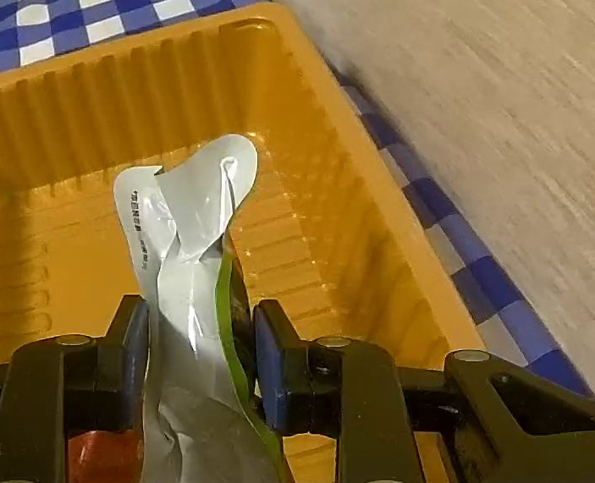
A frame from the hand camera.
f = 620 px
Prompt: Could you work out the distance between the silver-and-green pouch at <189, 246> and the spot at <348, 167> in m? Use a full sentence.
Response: The estimated distance from the spot at <348, 167> to the silver-and-green pouch at <189, 246> is 0.128 meters.

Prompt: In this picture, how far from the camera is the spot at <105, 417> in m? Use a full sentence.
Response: The spot at <105, 417> appears at a camera distance of 0.091 meters.

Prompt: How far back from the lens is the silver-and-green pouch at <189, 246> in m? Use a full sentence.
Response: In this image, the depth of the silver-and-green pouch at <189, 246> is roughly 0.142 meters.

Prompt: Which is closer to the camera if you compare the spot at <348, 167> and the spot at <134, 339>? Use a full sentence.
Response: Between the spot at <348, 167> and the spot at <134, 339>, the one closer to the camera is the spot at <134, 339>.

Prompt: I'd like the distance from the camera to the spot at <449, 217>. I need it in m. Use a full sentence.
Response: The camera's distance to the spot at <449, 217> comes out to 0.317 meters.

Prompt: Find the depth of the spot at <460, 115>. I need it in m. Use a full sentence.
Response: In this image, the depth of the spot at <460, 115> is roughly 0.286 meters.

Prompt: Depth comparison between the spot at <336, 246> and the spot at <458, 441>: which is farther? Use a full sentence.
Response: Between the spot at <458, 441> and the spot at <336, 246>, the one that lies farther from the camera is the spot at <336, 246>.

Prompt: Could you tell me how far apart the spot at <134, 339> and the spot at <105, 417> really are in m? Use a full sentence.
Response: A straight line from the spot at <134, 339> to the spot at <105, 417> would be 0.022 meters long.

